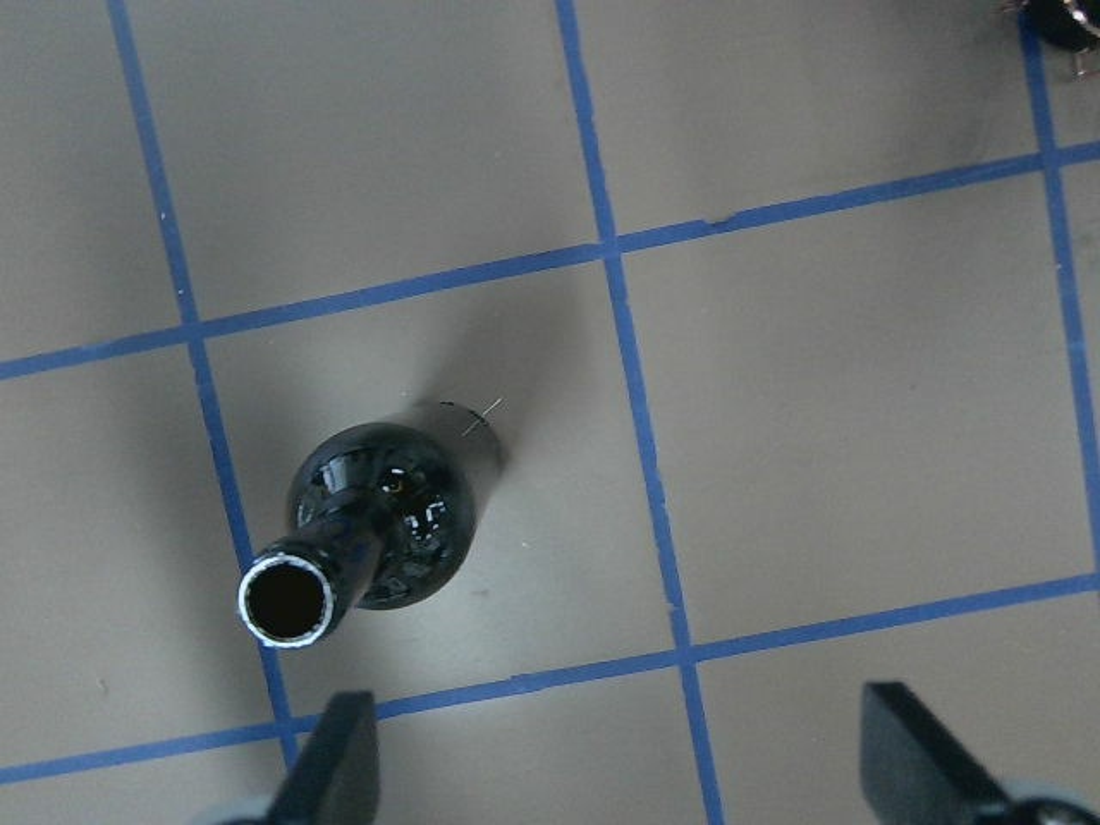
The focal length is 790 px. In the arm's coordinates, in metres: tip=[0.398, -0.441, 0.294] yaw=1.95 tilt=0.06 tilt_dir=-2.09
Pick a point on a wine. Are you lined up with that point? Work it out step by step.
Wine: pixel (372, 533)
Spot straight below the gripper: (597, 491)
Offset right in the image ≈ -0.075 m
Offset up in the image ≈ 0.016 m, after correcting for the viewing angle (in raw pixels, the point is below the landing spot)
Image right, in the arm's axes = (cos(yaw), sin(yaw)) = (cos(1.95), sin(1.95)) = (-0.370, 0.929)
Image up, in the arm's axes = (-sin(yaw), cos(yaw)) = (-0.929, -0.370)
Move = offset right × image right + offset up × image up = -0.075 × (-0.370, 0.929) + 0.016 × (-0.929, -0.370) = (0.013, -0.076) m
New position = tip + move = (0.398, -0.441) + (0.013, -0.076) = (0.411, -0.517) m
Length of the move = √(0.013² + (-0.076)²) = 0.077 m
Lined up (within 0.02 m)? 0.077 ≥ 0.02, so no
